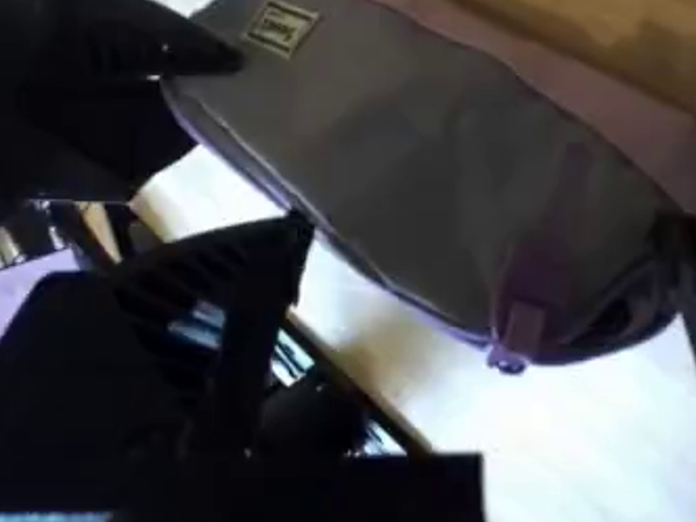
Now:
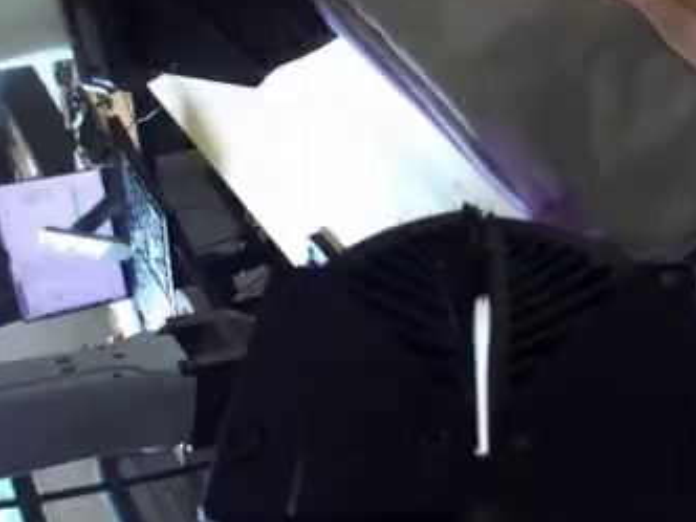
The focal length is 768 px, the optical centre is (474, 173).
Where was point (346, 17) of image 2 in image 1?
[197, 118]
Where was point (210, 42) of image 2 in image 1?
[69, 167]
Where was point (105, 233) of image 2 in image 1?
hidden
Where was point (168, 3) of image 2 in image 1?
[15, 134]
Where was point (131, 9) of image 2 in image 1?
out of view
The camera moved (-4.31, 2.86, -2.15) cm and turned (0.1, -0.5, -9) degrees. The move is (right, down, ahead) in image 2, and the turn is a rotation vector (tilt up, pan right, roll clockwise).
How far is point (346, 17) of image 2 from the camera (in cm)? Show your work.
In image 1: (197, 118)
Lens distortion: small
With the camera's turn undone = (197, 118) rotated by (-0.1, 0.5, 9) degrees = (216, 78)
Parallax in x = 216 - 346 = -130 px
Pixels from centre = 216 - 474 = -258 px
Depth = (focal length * move right - pixels from centre * move ahead) / parallax = (768 * (-4.31) - (-258) * (-2.15)) / (-130) = (-3310.08 - 554.7) / (-130) = -3864.78 / (-130) = 29.7 cm
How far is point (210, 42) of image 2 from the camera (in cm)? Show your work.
In image 1: (69, 167)
Lens distortion: small
With the camera's turn undone = (69, 167) rotated by (-0.1, 0.5, 9) degrees = (83, 106)
Parallax in x = 83 - 210 = -127 px
Pixels from centre = 83 - 474 = -391 px
Depth = (focal length * move right - pixels from centre * move ahead) / parallax = (768 * (-4.31) - (-391) * (-2.15)) / (-127) = (-3310.08 - 840.65) / (-127) = -4150.73 / (-127) = 32.7 cm
